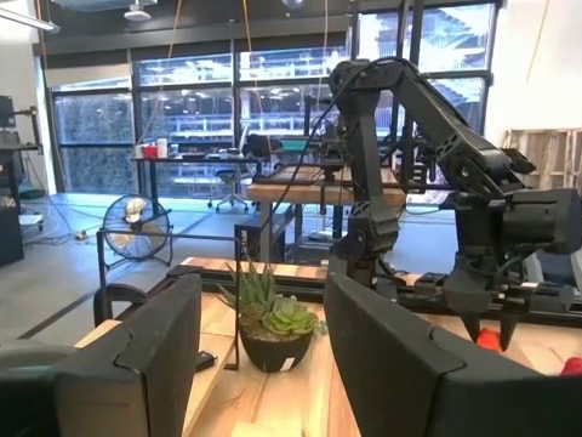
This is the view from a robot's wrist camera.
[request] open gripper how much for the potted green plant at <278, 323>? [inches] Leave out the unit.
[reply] 4.7
